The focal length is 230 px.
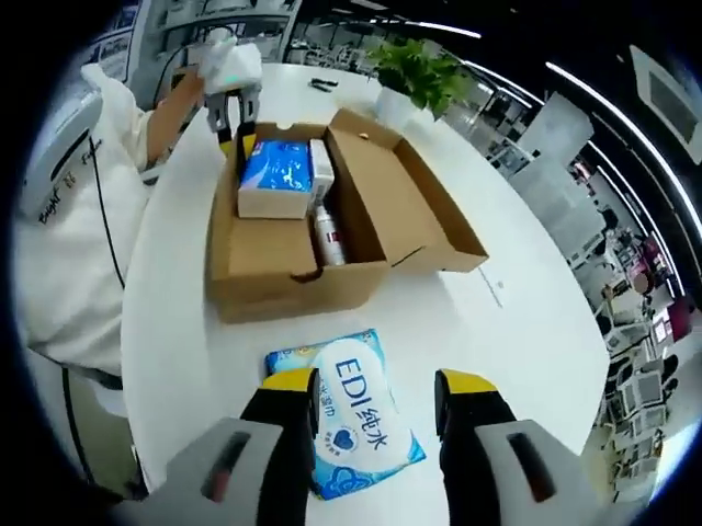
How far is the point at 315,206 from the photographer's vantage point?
0.322m

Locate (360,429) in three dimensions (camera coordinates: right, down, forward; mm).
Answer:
(-7, 118, 139)

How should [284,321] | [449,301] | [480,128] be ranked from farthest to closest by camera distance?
1. [480,128]
2. [449,301]
3. [284,321]

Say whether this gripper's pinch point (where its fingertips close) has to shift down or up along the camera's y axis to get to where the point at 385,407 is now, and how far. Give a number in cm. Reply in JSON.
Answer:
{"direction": "down", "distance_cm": 5.2}

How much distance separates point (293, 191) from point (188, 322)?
8.09 inches

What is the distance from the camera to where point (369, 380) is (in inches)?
6.42

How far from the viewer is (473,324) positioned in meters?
0.325

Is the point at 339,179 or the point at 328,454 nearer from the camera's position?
the point at 328,454

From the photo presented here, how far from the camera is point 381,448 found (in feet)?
0.436

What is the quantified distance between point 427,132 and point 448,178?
0.399 m

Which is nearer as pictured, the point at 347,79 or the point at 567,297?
the point at 567,297

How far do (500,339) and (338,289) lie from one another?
0.290 metres

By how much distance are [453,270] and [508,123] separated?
539.5 cm

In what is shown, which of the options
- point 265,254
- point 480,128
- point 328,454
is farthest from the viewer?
point 480,128

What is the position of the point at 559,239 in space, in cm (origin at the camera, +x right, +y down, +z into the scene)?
(239.5, -34.9, 216.5)

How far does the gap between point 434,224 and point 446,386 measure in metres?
0.276

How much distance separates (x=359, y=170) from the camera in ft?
0.948

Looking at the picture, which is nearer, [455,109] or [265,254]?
[265,254]

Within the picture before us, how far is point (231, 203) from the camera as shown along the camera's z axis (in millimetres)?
257

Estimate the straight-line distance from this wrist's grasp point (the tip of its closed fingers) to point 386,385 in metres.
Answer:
0.053

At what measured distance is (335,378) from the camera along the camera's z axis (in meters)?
0.158

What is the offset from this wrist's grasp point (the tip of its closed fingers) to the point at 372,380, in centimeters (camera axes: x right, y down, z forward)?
(-0.9, 3.2, 3.6)

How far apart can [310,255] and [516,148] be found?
437.7cm

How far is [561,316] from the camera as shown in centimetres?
44.7

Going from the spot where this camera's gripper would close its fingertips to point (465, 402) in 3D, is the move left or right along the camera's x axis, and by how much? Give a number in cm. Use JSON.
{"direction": "right", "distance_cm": 2.6}

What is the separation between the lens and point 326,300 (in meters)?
0.225

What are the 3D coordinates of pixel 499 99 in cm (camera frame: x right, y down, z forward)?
(281.2, -363.4, 340.2)
